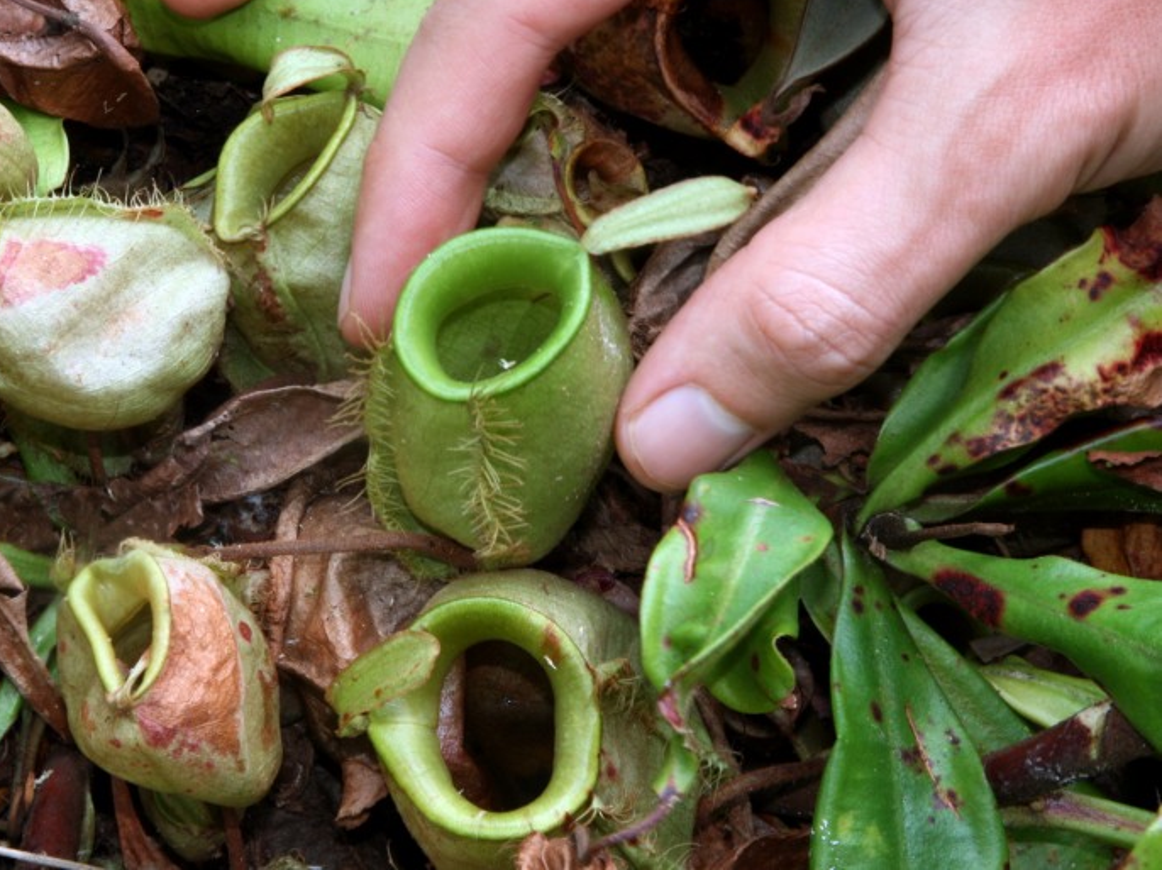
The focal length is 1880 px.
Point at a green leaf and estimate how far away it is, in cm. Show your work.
Location: (895, 750)
Endpoints: (847, 540), (925, 869)
Span in the image = sqrt((925 - 847)**2 + (869 - 540)**2) = 338 px
True span ~ 4.7 cm
Distance from the camera = focal length * true span / span in the image = 1880 * 4.7 / 338 = 26.1 cm
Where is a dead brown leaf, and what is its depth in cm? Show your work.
Location: (334, 623)
Endpoints: (327, 498), (351, 826)
Span in the image = sqrt((351 - 327)**2 + (826 - 498)**2) = 329 px
True span ~ 5.0 cm
Distance from the camera = focal length * true span / span in the image = 1880 * 5.0 / 329 = 28.6 cm
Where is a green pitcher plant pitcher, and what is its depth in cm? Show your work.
Location: (497, 393)
Endpoints: (463, 542), (537, 231)
Span in the image = sqrt((537 - 463)**2 + (542 - 231)**2) = 320 px
True span ~ 4.6 cm
Distance from the camera = focal length * true span / span in the image = 1880 * 4.6 / 320 = 27.0 cm
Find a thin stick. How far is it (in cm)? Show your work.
Location: (351, 544)
Endpoints: (199, 550), (470, 550)
Span in the image = 470 - 199 = 271 px
True span ~ 4.0 cm
Distance from the camera = focal length * true span / span in the image = 1880 * 4.0 / 271 = 27.7 cm
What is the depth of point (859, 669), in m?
0.266
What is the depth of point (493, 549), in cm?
27.3
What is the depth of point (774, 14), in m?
0.302
